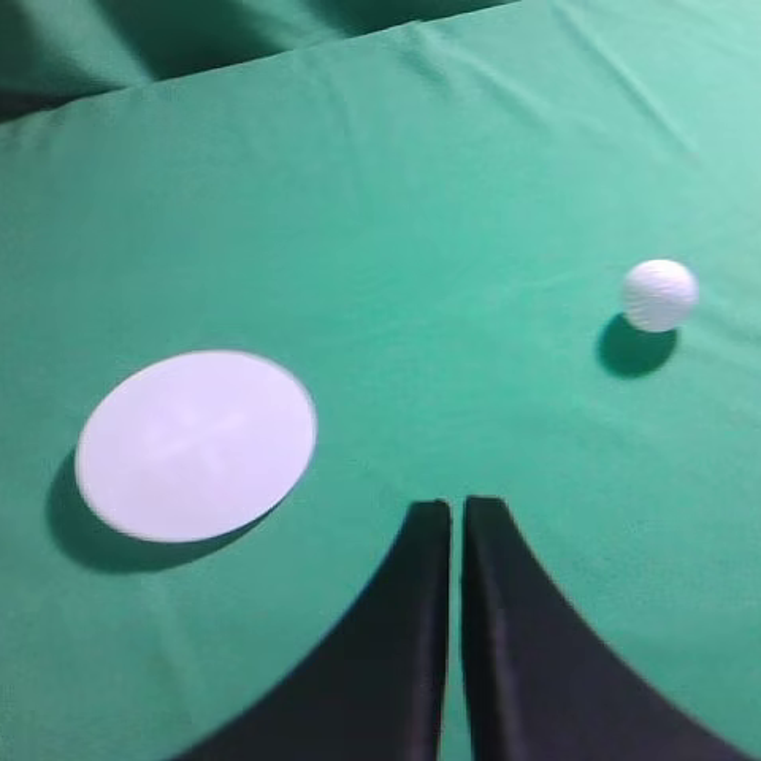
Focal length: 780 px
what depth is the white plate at roughly 16.1 inches
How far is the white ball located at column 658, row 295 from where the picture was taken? roughly 16.4 inches
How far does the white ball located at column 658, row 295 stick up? roughly 1.6 inches
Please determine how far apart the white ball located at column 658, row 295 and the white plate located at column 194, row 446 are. roughly 10.1 inches
